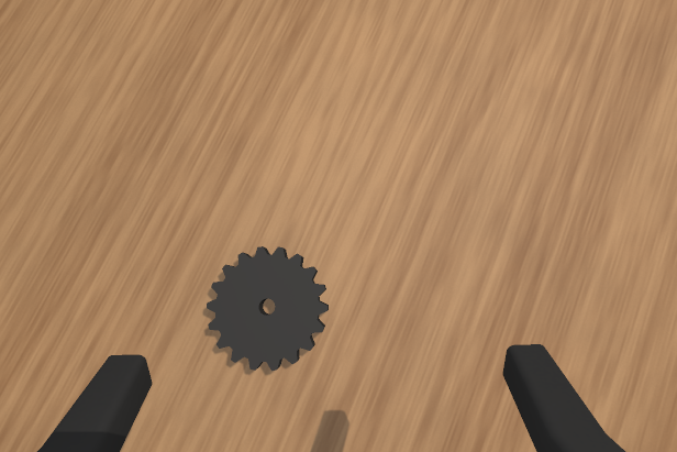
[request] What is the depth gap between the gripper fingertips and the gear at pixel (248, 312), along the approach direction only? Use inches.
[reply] 3.3 in
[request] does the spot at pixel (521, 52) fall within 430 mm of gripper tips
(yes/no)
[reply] yes
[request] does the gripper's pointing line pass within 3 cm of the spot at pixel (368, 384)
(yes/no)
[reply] no
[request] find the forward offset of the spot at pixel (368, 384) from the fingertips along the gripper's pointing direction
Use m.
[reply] 0.071 m
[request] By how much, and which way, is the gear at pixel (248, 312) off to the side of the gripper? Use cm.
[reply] 3.7 cm to the left
